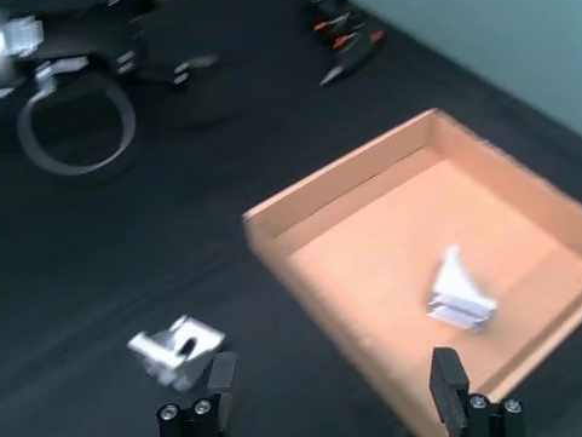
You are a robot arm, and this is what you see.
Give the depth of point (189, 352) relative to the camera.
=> The camera is 0.322 metres from point (189, 352).
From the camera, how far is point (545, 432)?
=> Depth: 0.288 metres.
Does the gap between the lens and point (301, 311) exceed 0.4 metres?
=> No.
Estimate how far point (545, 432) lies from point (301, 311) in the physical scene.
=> About 0.169 metres.
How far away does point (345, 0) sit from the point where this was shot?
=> 0.556 metres.
